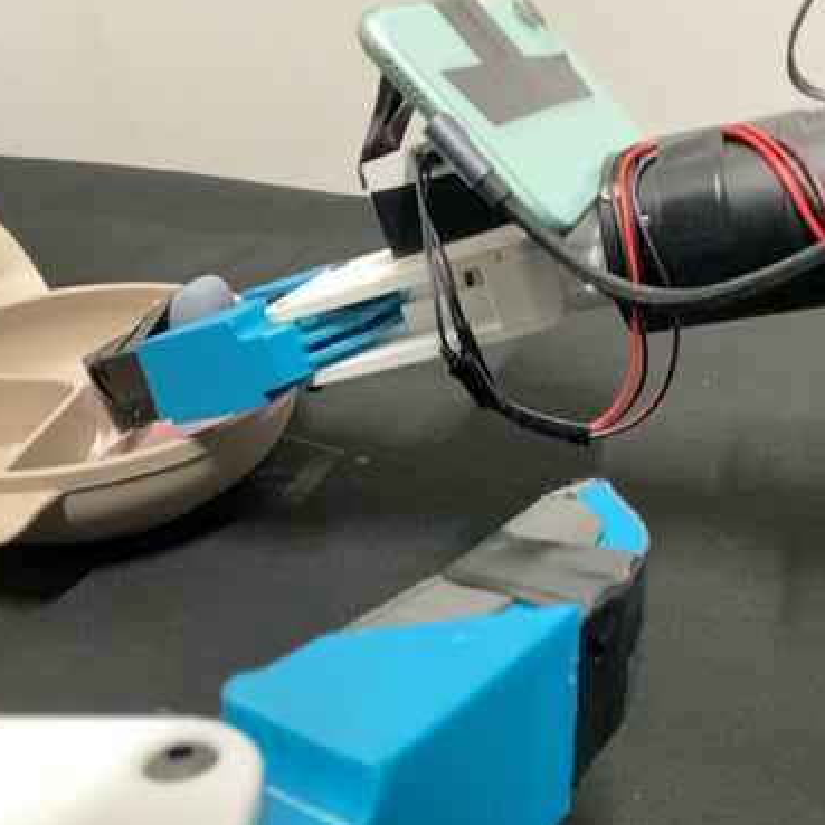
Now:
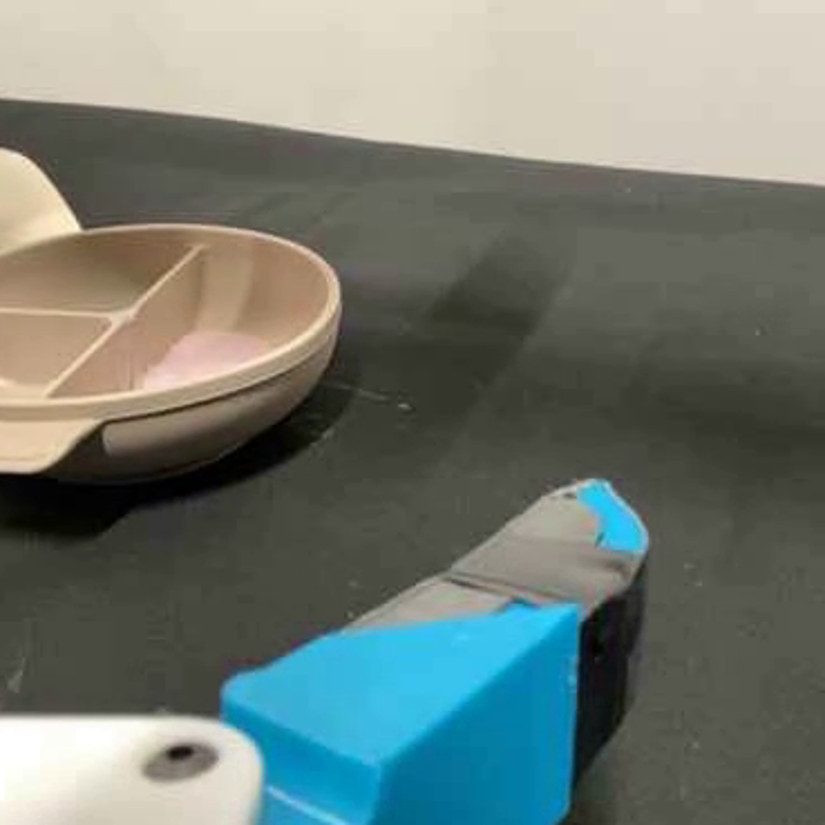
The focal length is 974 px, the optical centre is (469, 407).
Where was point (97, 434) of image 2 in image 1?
[58, 505]
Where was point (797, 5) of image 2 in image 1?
[741, 66]
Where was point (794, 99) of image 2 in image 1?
hidden
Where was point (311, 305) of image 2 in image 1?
hidden
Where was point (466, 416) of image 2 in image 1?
[424, 471]
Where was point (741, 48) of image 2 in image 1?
[689, 106]
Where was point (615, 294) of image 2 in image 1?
[571, 346]
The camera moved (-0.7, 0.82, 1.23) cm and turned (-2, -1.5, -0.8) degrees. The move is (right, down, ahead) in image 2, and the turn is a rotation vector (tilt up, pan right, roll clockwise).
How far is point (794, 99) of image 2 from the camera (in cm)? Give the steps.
Same point in image 1: hidden, so can't triangulate
Estimated depth ≈ 60.2 cm
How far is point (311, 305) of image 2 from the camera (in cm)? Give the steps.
Same point in image 1: hidden, so can't triangulate
Estimated depth ≈ 38.7 cm
